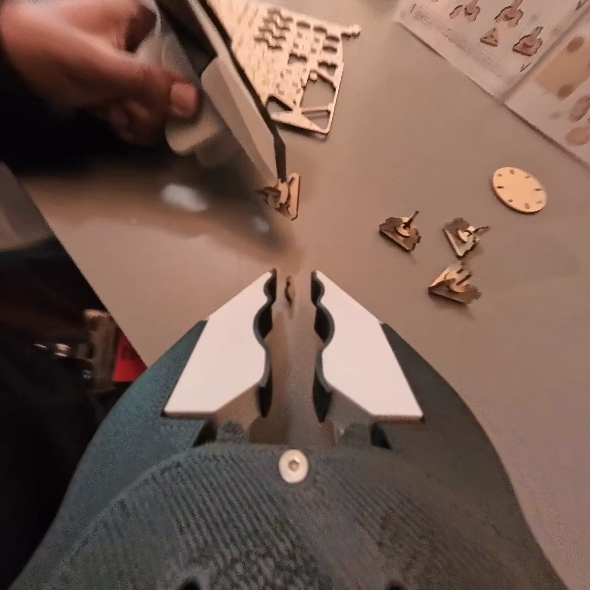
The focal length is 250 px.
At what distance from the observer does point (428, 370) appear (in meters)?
0.075

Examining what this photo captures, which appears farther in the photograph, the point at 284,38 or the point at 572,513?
the point at 284,38

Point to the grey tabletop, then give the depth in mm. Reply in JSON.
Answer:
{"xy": [399, 143], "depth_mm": 241}

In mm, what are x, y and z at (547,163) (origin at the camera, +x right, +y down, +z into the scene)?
(263, -136, 257)

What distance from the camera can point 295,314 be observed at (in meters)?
0.170

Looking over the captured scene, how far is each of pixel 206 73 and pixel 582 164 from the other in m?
0.378

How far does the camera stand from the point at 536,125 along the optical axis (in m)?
0.272

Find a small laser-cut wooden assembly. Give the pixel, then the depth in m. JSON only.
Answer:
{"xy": [285, 199], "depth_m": 0.151}

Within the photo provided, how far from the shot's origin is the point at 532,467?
0.500ft

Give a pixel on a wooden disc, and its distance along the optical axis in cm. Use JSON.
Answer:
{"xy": [518, 193], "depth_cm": 23.3}

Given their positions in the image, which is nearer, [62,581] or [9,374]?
[62,581]

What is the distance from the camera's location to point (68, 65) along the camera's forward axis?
138mm

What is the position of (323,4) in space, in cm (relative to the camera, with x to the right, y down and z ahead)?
(3.5, -36.2, 30.8)

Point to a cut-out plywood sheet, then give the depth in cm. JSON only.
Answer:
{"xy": [306, 64], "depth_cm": 26.4}

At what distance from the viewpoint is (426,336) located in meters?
0.176

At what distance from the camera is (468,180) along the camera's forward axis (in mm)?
235

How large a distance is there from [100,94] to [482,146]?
1.082 ft

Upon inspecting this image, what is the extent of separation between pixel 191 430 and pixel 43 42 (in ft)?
0.700

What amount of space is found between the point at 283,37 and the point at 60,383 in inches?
15.72

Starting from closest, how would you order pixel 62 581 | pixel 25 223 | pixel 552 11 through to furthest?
pixel 62 581 < pixel 552 11 < pixel 25 223

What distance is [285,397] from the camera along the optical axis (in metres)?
0.151
